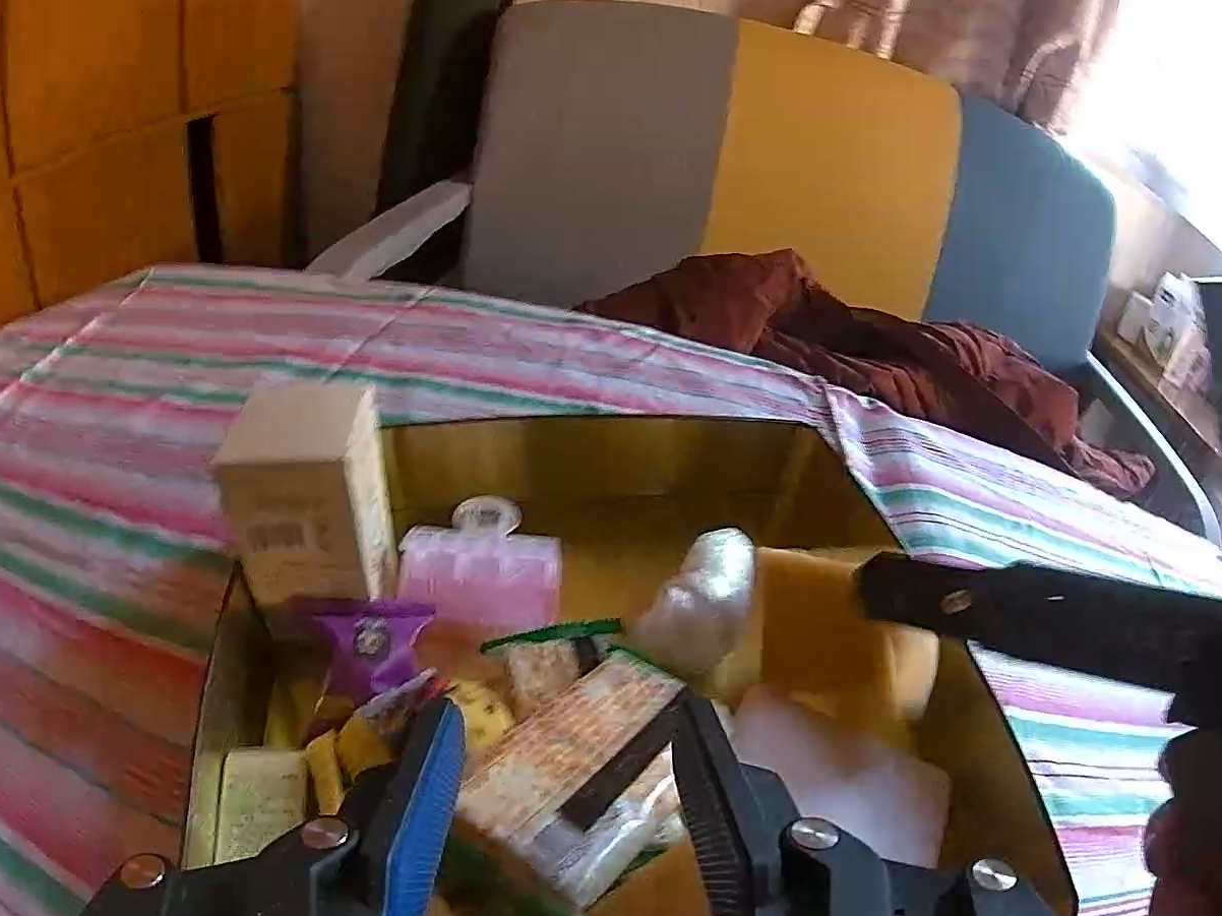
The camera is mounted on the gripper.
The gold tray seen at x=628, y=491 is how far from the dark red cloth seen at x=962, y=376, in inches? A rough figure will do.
About 17 in
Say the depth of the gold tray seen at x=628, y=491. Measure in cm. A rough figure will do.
About 33 cm
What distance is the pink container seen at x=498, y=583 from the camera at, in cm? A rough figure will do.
About 24 cm
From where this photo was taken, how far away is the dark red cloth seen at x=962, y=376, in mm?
About 521 mm
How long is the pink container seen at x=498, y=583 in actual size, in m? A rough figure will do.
About 0.06 m
